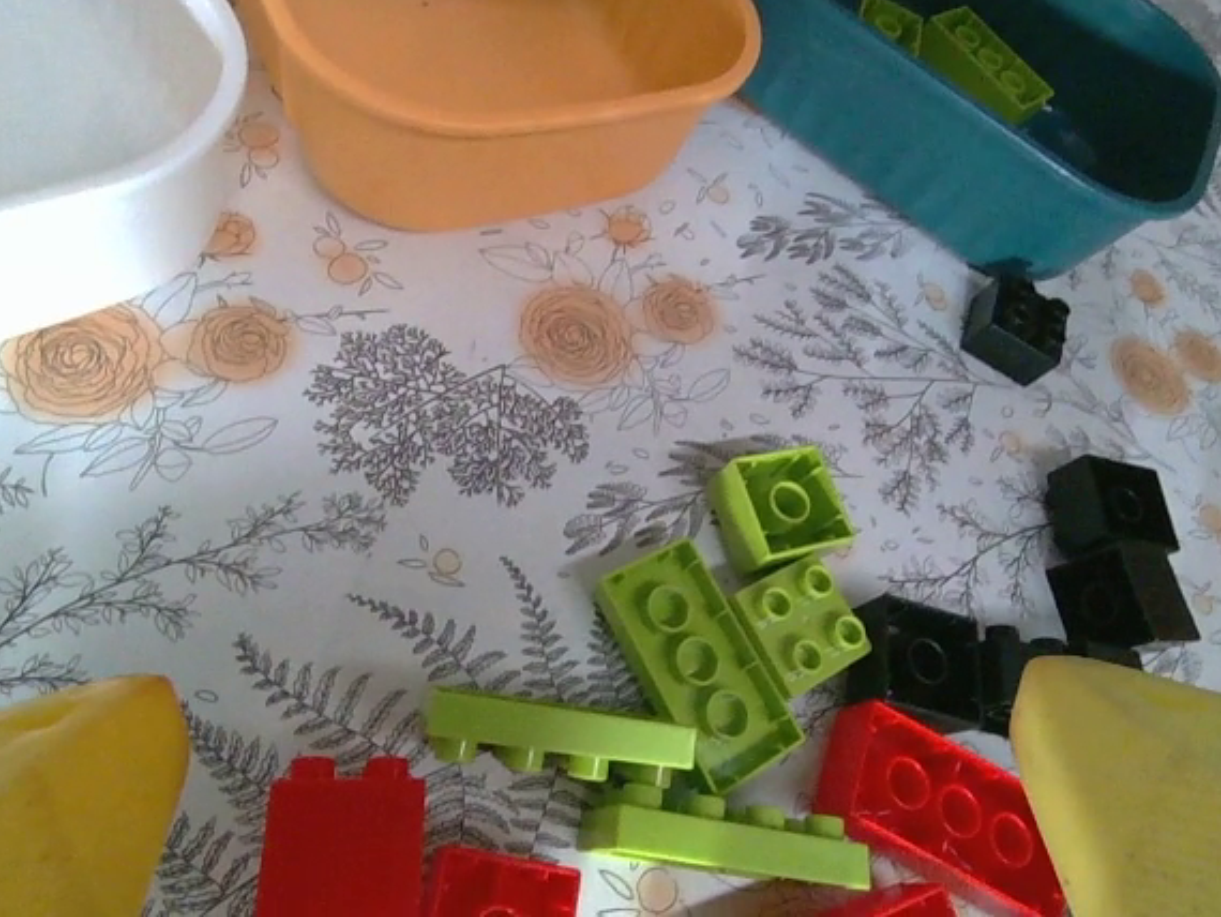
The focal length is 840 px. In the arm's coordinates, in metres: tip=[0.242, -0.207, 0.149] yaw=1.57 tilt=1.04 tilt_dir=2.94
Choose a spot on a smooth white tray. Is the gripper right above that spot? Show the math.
Smooth white tray: pixel (67, 48)
Where the gripper would land: (429, 820)
Offset right in the image ≈ -0.141 m
Offset up in the image ≈ 0.226 m
Image right, in the arm's axes = (cos(yaw), sin(yaw)) = (cos(1.57), sin(1.57)) = (0.001, 1.000)
Image up, in the arm's axes = (-sin(yaw), cos(yaw)) = (-1.000, 0.001)
Move = offset right × image right + offset up × image up = -0.141 × (0.001, 1.000) + 0.226 × (-1.000, 0.001) = (-0.226, -0.141) m
Target = tip + move = (0.242, -0.207) + (-0.226, -0.141) = (0.016, -0.348) m
Length of the move = √((-0.226)² + (-0.141)²) = 0.266 m
Lined up (within 0.02 m)? 0.266 ≥ 0.02, so no
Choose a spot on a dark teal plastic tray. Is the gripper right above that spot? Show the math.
Dark teal plastic tray: pixel (1033, 198)
Where the gripper would land: (429, 820)
Offset right in the image ≈ 0.200 m
Offset up in the image ≈ 0.207 m
Image right, in the arm's axes = (cos(yaw), sin(yaw)) = (cos(1.57), sin(1.57)) = (0.001, 1.000)
Image up, in the arm's axes = (-sin(yaw), cos(yaw)) = (-1.000, 0.001)
Move = offset right × image right + offset up × image up = 0.200 × (0.001, 1.000) + 0.207 × (-1.000, 0.001) = (-0.207, 0.200) m
Target = tip + move = (0.242, -0.207) + (-0.207, 0.200) = (0.035, -0.007) m
Length of the move = √((-0.207)² + 0.200²) = 0.288 m
Lined up (within 0.02 m)? 0.288 ≥ 0.02, so no
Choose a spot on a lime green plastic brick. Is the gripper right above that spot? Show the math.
Lime green plastic brick: pixel (682, 637)
Where the gripper would land: (429, 820)
Offset right in the image ≈ 0.066 m
Offset up in the image ≈ 0.047 m
Image right, in the arm's axes = (cos(yaw), sin(yaw)) = (cos(1.57), sin(1.57)) = (0.001, 1.000)
Image up, in the arm's axes = (-sin(yaw), cos(yaw)) = (-1.000, 0.001)
Move = offset right × image right + offset up × image up = 0.066 × (0.001, 1.000) + 0.047 × (-1.000, 0.001) = (-0.047, 0.066) m
Target = tip + move = (0.242, -0.207) + (-0.047, 0.066) = (0.195, -0.141) m
Length of the move = √((-0.047)² + 0.066²) = 0.081 m
Lined up (within 0.02 m)? 0.081 ≥ 0.02, so no
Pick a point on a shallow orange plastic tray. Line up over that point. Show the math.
Shallow orange plastic tray: pixel (485, 54)
Where the gripper would land: (429, 820)
Offset right in the image ≈ -0.003 m
Offset up in the image ≈ 0.272 m
Image right, in the arm's axes = (cos(yaw), sin(yaw)) = (cos(1.57), sin(1.57)) = (0.001, 1.000)
Image up, in the arm's axes = (-sin(yaw), cos(yaw)) = (-1.000, 0.001)
Move = offset right × image right + offset up × image up = -0.003 × (0.001, 1.000) + 0.272 × (-1.000, 0.001) = (-0.272, -0.003) m
Target = tip + move = (0.242, -0.207) + (-0.272, -0.003) = (-0.030, -0.210) m
Length of the move = √((-0.272)² + (-0.003)²) = 0.272 m
Already lined up (within 0.02 m)? 0.272 ≥ 0.02, so no
